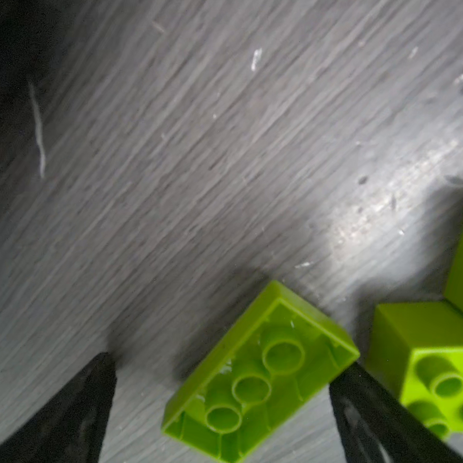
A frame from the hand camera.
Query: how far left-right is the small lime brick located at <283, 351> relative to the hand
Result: Maybe 21 millimeters to the right.
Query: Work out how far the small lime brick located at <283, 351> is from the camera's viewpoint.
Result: Maybe 82 millimeters.
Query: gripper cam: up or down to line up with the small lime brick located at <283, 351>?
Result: Move up in the image.
